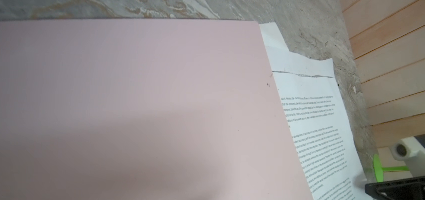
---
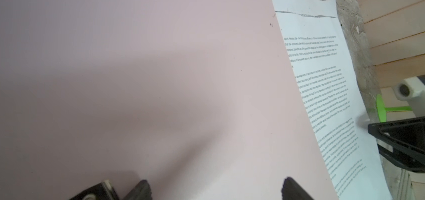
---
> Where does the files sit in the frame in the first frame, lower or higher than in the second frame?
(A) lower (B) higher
A
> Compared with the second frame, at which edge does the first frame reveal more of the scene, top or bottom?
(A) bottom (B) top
B
